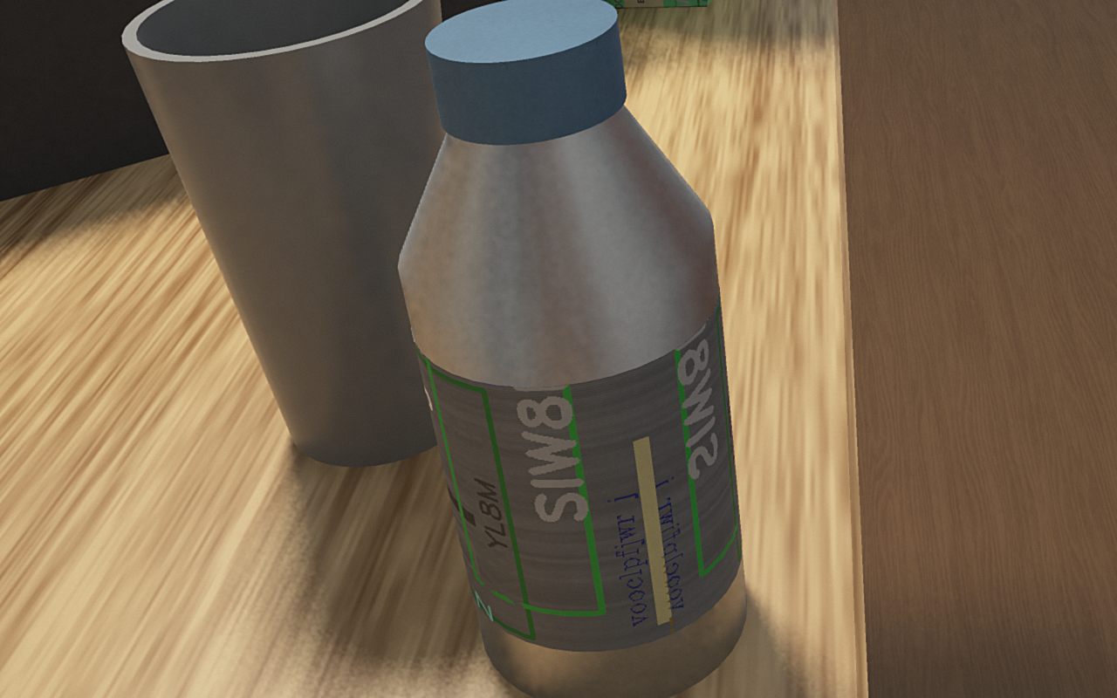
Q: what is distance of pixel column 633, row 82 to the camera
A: 518 mm
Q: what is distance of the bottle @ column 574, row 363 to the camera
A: 209 mm
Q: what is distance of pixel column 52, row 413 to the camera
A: 368 mm
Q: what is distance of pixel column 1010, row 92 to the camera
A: 2704 mm
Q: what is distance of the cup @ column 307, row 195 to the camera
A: 280 mm
